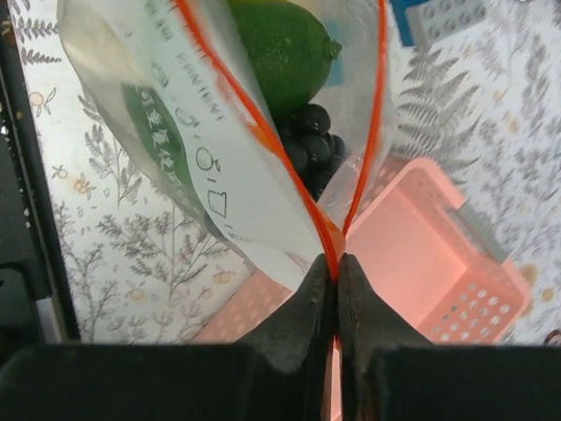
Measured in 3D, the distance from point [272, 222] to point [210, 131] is 4 centimetres.
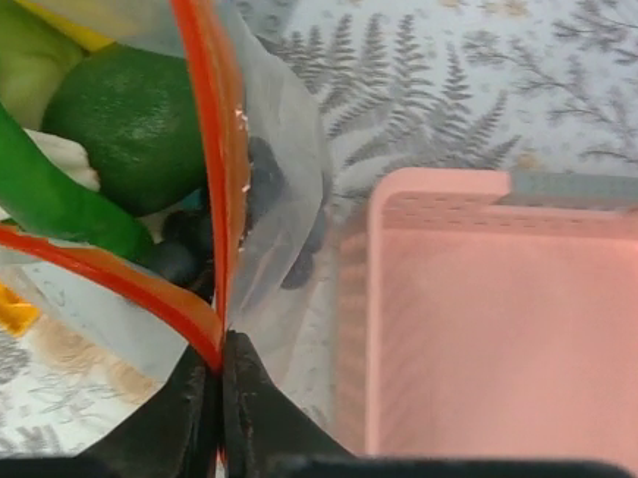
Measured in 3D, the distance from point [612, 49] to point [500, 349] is 20 centimetres.
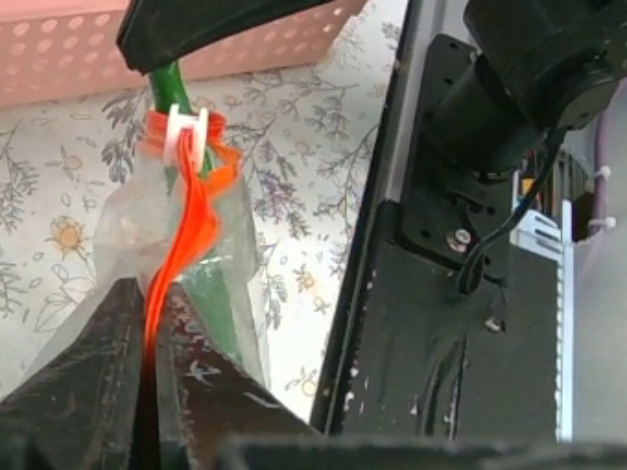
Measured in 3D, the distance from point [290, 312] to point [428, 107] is 19 centimetres.
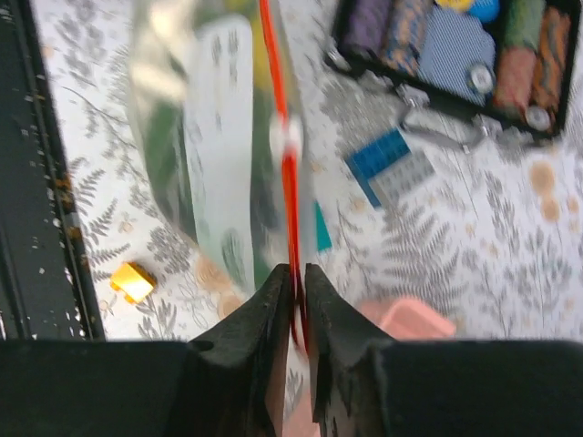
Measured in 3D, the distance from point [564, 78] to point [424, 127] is 19 centimetres.
